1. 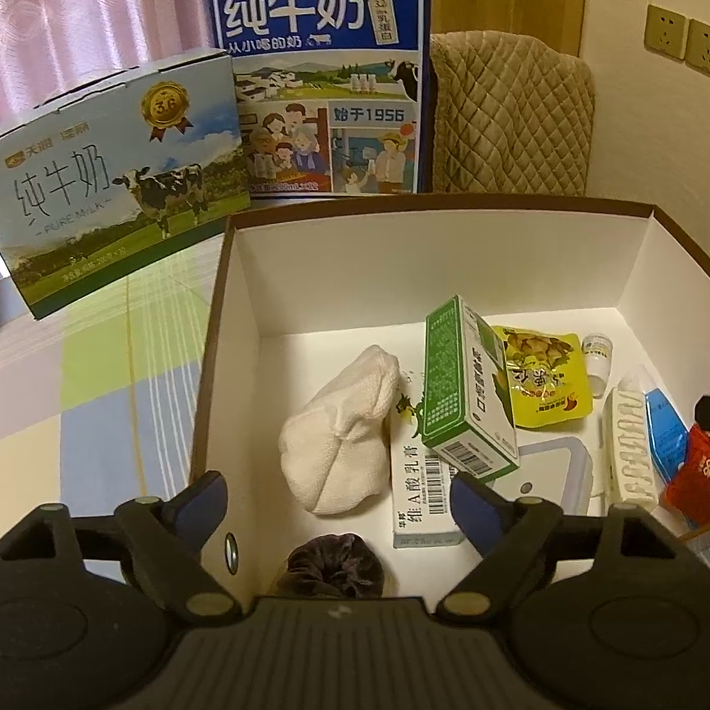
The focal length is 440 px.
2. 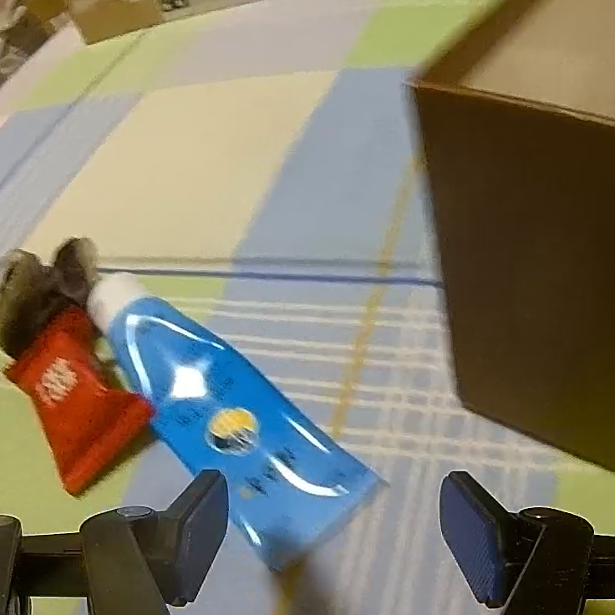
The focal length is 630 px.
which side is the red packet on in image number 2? Left.
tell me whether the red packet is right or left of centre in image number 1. Right.
